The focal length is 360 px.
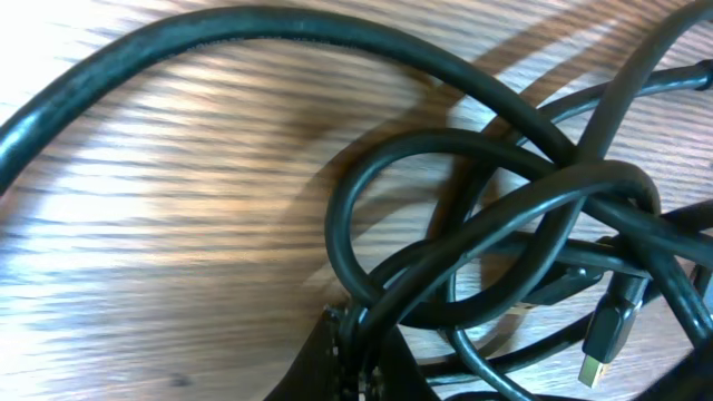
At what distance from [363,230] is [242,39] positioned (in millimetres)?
50

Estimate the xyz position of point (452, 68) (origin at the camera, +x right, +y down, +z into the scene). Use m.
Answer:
(0.019, -0.027, 0.074)

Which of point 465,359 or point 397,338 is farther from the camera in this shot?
point 465,359

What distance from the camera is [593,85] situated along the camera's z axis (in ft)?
0.337

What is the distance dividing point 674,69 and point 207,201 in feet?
0.438

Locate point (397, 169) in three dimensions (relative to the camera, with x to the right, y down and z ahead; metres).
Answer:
(0.010, -0.008, 0.089)

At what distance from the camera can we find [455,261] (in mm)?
68

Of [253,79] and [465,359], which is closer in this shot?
[253,79]

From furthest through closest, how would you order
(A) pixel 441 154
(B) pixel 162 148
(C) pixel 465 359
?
(C) pixel 465 359 > (A) pixel 441 154 > (B) pixel 162 148

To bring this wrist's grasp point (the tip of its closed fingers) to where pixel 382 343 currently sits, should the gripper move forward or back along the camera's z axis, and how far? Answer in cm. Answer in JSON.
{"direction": "back", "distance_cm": 2.2}

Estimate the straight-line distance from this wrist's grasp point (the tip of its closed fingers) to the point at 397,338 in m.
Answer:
0.023

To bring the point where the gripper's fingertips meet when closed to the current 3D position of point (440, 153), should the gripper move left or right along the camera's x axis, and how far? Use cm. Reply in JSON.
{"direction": "right", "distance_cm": 2.2}

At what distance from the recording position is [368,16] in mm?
74

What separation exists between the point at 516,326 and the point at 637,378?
10.9cm

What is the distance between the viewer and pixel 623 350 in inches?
6.41

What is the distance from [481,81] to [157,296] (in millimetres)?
83

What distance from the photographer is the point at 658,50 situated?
8.5 centimetres

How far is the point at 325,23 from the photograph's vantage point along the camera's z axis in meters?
0.067

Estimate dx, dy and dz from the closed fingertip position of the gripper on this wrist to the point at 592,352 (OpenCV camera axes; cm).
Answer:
(7.2, 1.2, 1.2)

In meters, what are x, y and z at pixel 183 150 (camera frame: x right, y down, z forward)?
(-0.034, -0.010, 0.070)

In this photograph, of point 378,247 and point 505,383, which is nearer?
point 378,247

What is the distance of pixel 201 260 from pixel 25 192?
0.107 feet

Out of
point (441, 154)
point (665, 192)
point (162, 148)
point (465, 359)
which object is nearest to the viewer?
point (162, 148)

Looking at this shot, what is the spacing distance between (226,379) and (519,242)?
8.2cm

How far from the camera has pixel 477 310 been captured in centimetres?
7.8

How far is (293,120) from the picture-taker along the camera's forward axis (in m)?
0.076

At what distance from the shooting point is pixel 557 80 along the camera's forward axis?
0.098 meters
